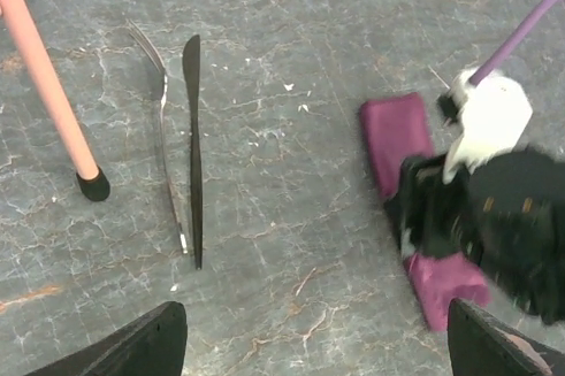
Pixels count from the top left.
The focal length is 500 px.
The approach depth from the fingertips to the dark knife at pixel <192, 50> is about 0.333 meters.
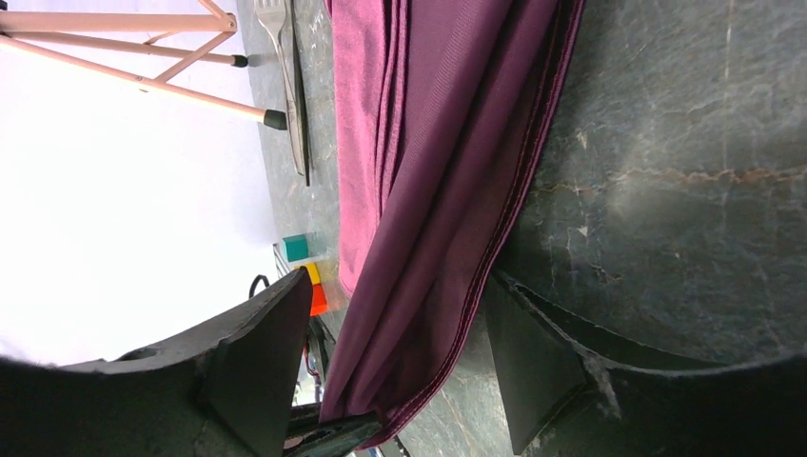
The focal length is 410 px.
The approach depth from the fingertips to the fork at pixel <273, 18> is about 0.335 meters.
